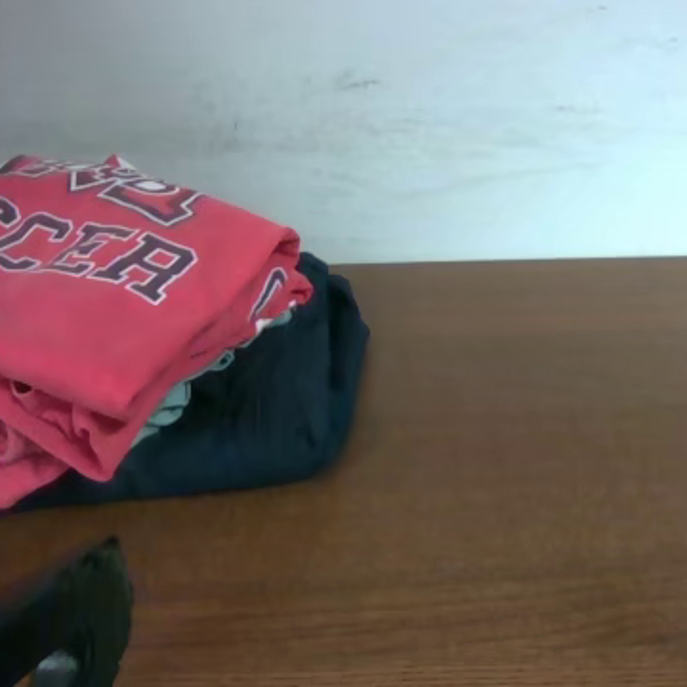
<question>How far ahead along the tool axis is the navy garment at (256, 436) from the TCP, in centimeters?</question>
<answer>approx. 21.1 centimeters</answer>
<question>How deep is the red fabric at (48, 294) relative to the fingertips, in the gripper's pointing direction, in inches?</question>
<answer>approx. 7.9 inches</answer>
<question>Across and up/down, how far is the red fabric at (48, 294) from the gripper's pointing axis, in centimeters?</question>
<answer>18.3 centimeters left / 3.5 centimeters down</answer>
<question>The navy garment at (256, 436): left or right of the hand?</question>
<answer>left</answer>
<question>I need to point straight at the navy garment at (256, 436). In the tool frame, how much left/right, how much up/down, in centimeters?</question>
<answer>9.8 centimeters left / 12.1 centimeters down</answer>
